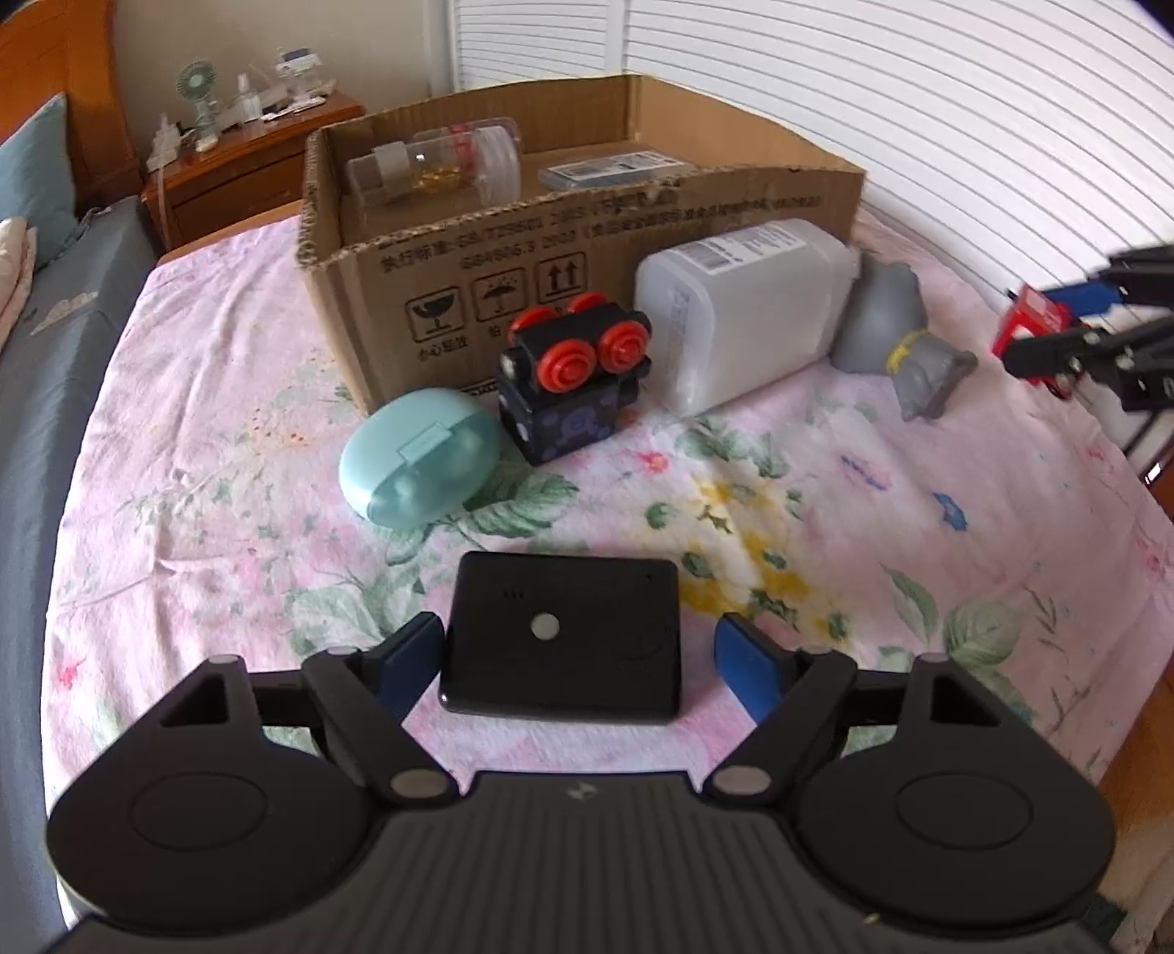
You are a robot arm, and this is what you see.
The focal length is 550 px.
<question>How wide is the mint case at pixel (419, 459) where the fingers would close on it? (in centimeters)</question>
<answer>Looks like 5.6cm.</answer>
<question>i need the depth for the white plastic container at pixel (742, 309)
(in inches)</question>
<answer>6.8in or so.</answer>
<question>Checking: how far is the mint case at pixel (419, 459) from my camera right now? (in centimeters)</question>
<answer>The mint case at pixel (419, 459) sits about 17.0cm away.</answer>
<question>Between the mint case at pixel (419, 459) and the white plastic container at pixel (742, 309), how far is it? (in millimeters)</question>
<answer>118mm or so.</answer>
